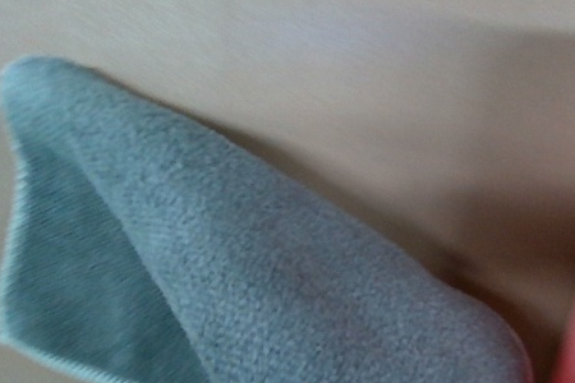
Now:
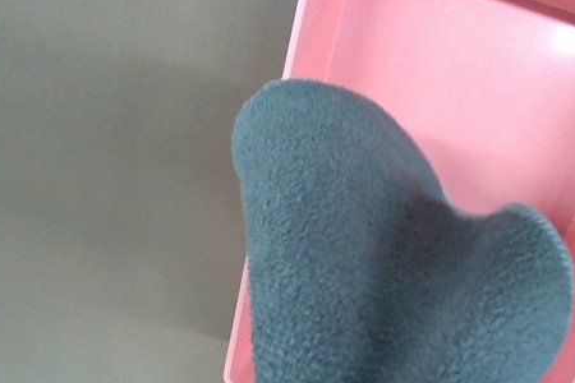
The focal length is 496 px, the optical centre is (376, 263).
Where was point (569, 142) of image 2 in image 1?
out of view
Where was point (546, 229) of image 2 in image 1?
moved
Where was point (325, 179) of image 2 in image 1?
moved
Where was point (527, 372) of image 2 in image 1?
moved
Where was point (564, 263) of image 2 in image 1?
moved
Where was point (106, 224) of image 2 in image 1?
out of view
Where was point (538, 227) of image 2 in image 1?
moved
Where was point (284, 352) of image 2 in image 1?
moved
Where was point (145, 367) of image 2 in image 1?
out of view
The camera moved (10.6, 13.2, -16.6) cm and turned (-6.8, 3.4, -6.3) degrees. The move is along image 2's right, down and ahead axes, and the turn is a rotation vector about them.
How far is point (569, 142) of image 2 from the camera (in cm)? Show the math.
In image 1: out of view, so can't triangulate
Depth by eye ≈ 37.6 cm
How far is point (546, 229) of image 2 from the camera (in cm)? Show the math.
In image 1: it moved, so can't triangulate
Depth by eye ≈ 11.6 cm
